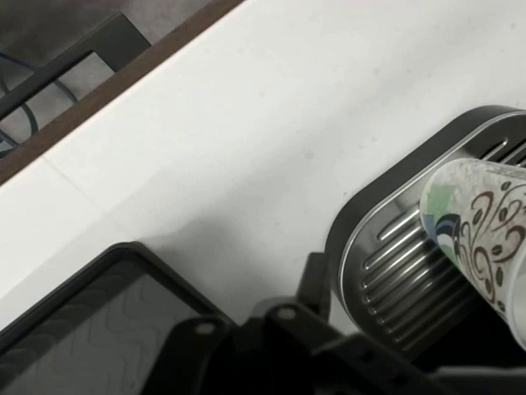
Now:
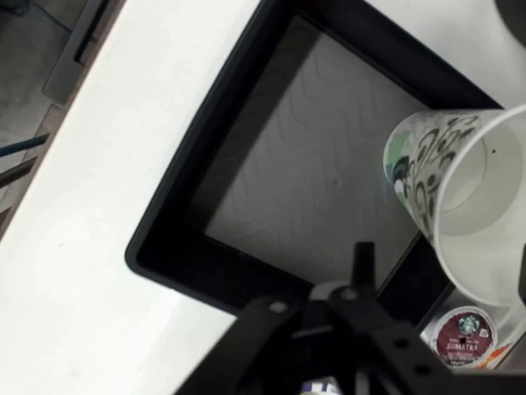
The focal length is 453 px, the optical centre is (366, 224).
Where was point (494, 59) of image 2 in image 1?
hidden
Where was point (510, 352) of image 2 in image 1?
out of view
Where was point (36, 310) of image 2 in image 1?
out of view
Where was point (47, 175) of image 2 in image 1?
out of view
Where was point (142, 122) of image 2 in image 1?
out of view
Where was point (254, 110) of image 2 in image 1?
[75, 313]
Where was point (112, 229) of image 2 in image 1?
out of view
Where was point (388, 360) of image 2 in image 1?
on the gripper
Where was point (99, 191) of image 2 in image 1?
out of view
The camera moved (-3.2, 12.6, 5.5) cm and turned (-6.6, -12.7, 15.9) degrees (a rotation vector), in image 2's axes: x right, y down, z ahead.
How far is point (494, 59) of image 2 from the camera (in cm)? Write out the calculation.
Same point in image 1: hidden, so can't triangulate
Depth: about 29.0 cm
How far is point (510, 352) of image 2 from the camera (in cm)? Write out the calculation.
Same point in image 1: out of view, so can't triangulate
Depth: about 37.3 cm
